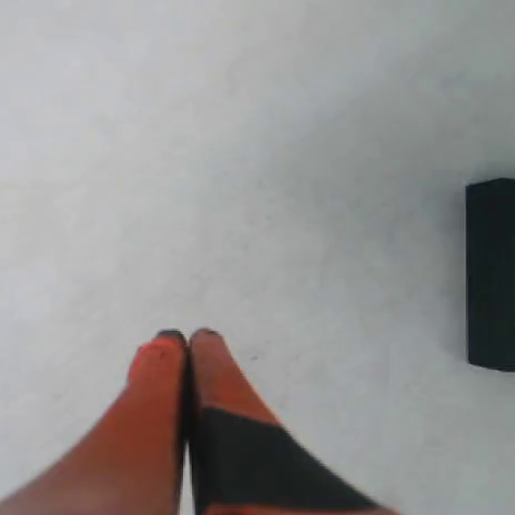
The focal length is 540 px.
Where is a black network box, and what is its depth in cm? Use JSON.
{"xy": [503, 206], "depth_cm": 24.3}
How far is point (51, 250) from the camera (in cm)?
22.3
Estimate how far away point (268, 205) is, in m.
0.245
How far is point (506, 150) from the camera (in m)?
0.274
